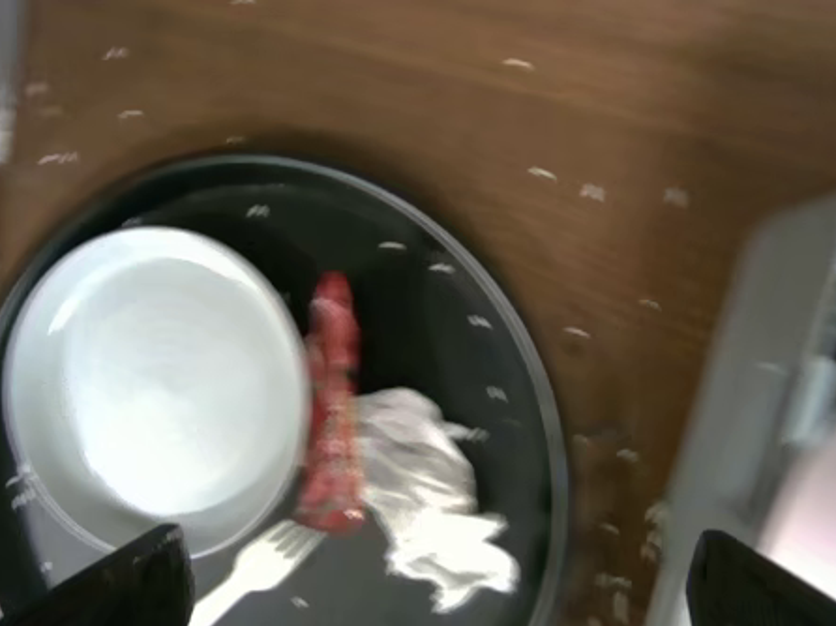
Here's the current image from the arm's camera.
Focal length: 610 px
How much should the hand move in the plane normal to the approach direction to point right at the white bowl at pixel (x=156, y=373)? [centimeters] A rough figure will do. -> left by 16 cm; down by 10 cm
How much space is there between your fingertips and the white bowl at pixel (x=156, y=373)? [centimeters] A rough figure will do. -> 31 cm
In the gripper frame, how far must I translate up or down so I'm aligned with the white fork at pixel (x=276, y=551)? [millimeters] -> down by 178 mm
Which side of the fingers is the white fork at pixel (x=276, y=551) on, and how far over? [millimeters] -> left by 88 mm
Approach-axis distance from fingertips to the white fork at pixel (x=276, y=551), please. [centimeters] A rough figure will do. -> 18 cm
